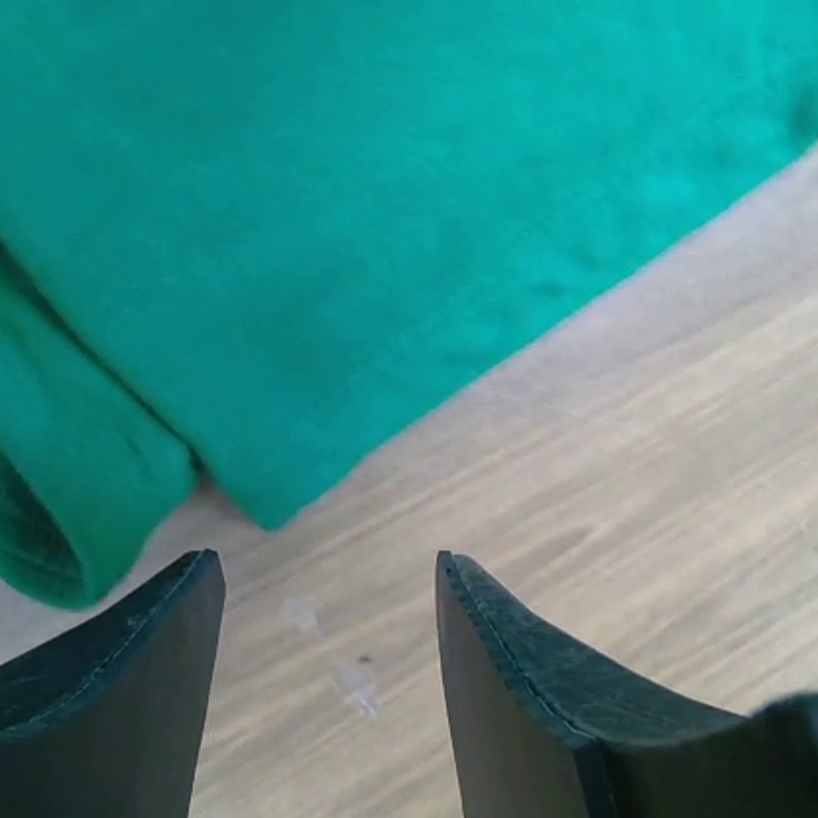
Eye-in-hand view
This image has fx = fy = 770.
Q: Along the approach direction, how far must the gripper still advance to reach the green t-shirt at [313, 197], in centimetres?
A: Around 3.9cm to go.
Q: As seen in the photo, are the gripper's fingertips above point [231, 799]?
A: Yes.
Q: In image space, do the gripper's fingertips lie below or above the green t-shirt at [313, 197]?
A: The gripper's fingertips appear below the green t-shirt at [313, 197] in the frame.
